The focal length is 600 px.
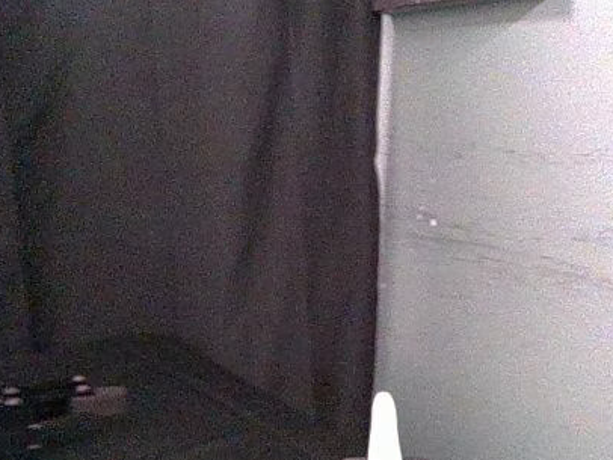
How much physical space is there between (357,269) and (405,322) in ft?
0.37

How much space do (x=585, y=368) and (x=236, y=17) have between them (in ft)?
2.12

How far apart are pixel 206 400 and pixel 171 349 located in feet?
0.59

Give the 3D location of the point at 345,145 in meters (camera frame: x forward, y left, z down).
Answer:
(0.891, -0.059, -0.125)

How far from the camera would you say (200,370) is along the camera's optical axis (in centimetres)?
77.0

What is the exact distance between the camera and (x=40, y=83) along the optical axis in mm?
748

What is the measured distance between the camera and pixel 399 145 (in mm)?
898

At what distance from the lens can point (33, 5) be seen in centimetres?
72.6

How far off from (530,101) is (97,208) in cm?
58.1

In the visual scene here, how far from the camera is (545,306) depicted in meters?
0.73

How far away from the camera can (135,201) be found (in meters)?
0.84

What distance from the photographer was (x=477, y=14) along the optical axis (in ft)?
2.54

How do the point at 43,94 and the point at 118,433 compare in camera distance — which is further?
the point at 43,94

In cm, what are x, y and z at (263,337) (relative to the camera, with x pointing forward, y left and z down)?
(93.5, 6.6, 16.9)

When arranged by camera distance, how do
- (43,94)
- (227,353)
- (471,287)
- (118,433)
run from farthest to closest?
(227,353), (471,287), (43,94), (118,433)

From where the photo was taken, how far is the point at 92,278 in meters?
0.84

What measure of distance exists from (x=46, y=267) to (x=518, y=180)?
24.75 inches

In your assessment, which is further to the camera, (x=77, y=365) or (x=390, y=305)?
(x=390, y=305)

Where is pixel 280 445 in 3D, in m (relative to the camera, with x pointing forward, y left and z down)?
(0.581, 0.026, 0.214)

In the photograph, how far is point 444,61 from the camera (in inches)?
32.30

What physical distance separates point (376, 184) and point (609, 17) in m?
0.39

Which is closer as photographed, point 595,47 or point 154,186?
point 595,47

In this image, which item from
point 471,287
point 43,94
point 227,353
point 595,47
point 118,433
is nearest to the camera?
point 118,433
